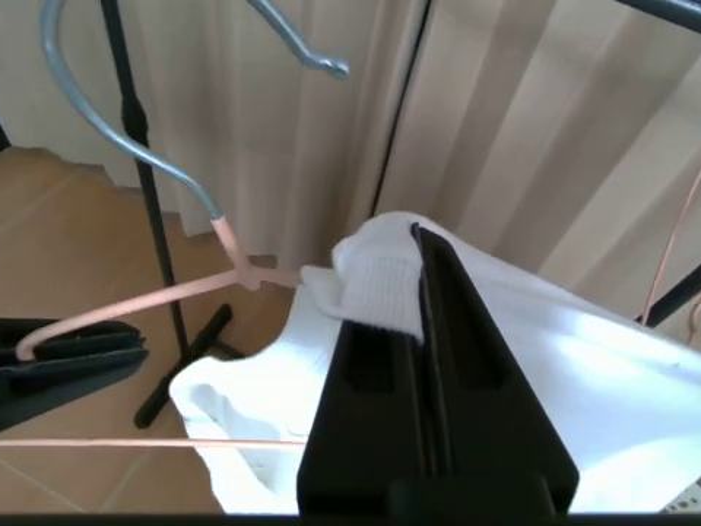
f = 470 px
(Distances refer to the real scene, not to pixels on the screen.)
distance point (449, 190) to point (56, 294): 117.1cm
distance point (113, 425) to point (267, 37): 99.5cm
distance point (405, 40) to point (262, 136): 47.3cm
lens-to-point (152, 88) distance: 115.2cm
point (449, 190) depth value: 101.0cm
